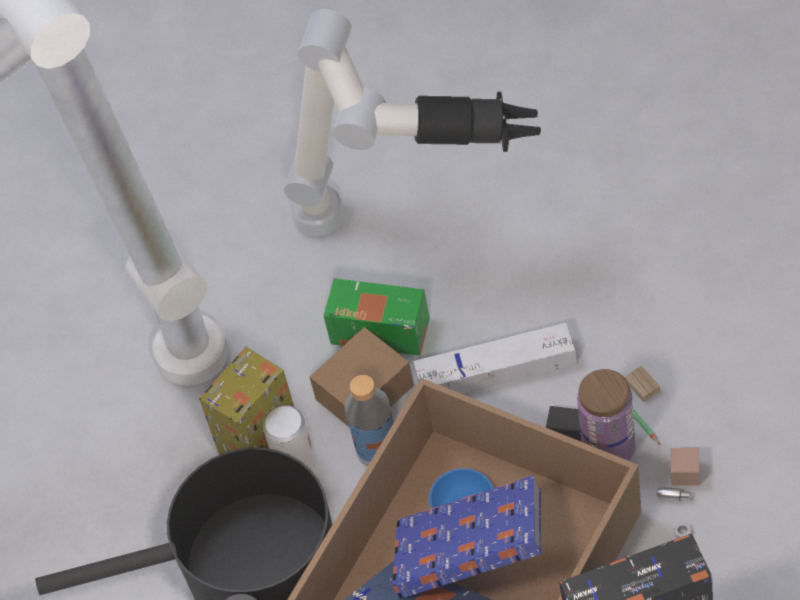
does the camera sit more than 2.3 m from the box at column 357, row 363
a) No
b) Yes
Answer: b
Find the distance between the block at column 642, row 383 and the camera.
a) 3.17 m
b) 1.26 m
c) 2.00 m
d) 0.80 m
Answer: a
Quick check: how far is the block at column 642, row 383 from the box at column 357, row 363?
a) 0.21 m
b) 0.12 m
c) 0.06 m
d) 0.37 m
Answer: d
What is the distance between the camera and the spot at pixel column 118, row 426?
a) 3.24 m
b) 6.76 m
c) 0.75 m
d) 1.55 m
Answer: a
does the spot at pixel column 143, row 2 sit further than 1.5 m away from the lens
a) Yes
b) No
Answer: a
